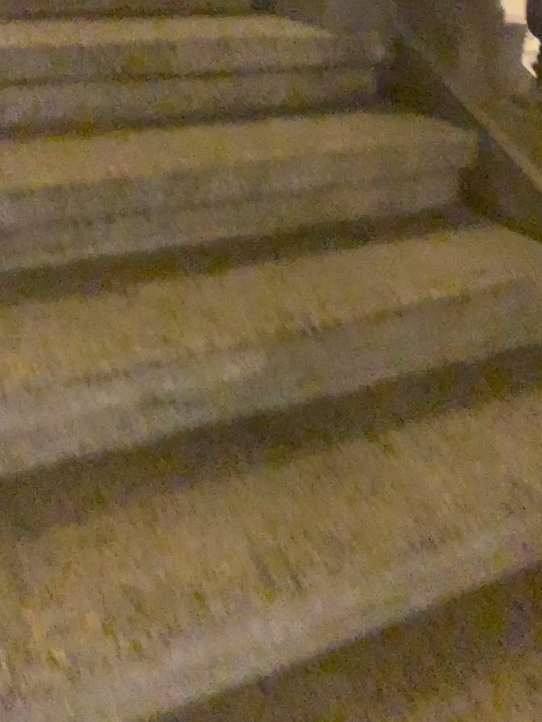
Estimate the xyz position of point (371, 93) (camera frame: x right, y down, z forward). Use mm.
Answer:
(224, -595, 1971)

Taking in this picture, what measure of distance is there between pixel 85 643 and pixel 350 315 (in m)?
0.64

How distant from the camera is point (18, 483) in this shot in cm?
114

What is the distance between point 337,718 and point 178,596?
0.82 ft

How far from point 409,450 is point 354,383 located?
19 centimetres

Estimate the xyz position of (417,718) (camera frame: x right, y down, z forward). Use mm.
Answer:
(173, 422, 1098)

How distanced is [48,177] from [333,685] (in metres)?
0.87

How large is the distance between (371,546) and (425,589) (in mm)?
158

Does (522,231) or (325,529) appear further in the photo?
(522,231)

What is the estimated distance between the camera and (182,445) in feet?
4.25

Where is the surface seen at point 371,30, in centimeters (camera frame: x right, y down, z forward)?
(22, -73, 194)

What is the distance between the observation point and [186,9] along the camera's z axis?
6.18 feet

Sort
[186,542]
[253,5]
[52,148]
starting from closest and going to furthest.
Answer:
[186,542]
[52,148]
[253,5]

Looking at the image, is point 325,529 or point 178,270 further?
point 178,270

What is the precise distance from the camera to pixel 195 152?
1.53 m

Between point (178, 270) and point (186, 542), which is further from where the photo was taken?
point (178, 270)

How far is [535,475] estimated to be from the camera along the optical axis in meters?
1.31

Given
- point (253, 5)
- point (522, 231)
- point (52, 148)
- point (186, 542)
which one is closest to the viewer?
point (186, 542)

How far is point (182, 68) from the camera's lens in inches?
69.9

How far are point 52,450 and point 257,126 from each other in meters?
0.72

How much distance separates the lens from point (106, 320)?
128cm

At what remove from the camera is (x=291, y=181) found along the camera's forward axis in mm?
1640

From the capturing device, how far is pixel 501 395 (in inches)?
58.1
